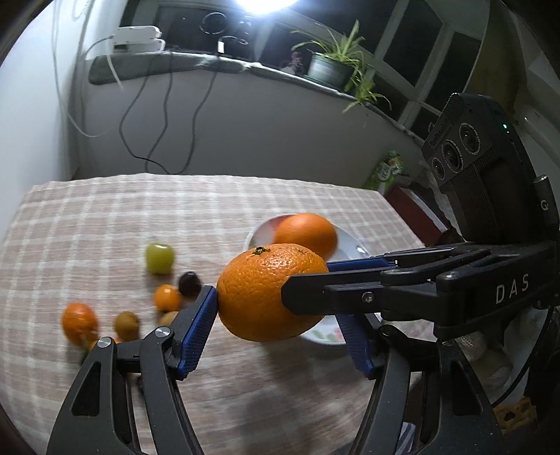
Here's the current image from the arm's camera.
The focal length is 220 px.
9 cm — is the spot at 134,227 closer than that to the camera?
No.
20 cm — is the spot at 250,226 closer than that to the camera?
No.
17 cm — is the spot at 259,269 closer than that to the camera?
Yes.
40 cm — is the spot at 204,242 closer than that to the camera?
Yes.
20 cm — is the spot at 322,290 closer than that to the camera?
Yes.
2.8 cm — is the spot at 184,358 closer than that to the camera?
No.
